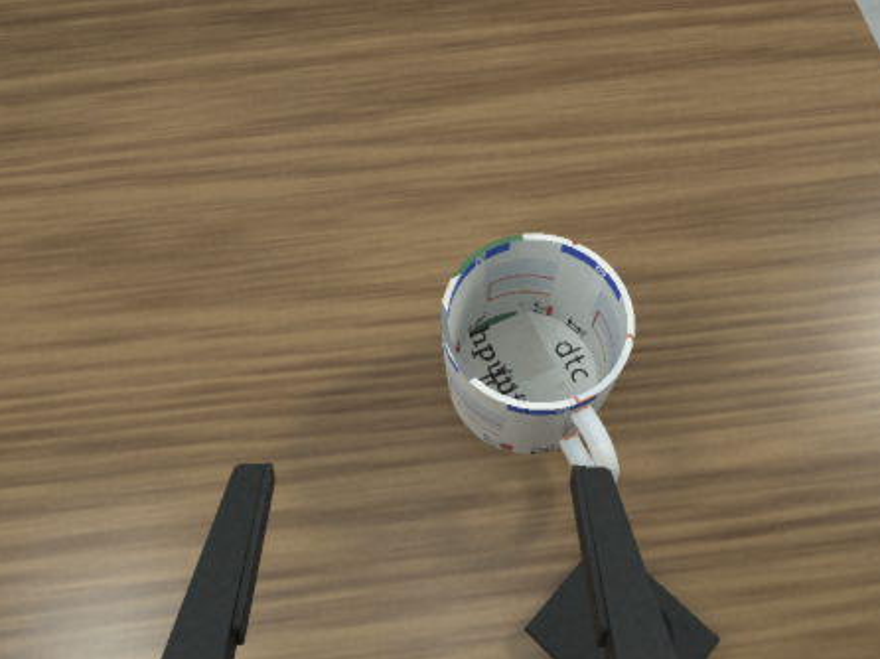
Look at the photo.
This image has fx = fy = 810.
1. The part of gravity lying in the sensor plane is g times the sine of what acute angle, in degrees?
24°
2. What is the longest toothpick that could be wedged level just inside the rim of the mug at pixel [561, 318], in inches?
3.1 in
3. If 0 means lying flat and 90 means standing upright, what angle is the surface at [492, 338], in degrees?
0°
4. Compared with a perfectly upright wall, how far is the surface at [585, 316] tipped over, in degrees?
2°
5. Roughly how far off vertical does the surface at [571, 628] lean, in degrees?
90°
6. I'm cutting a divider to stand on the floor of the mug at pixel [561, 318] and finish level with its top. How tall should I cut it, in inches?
2.9 in
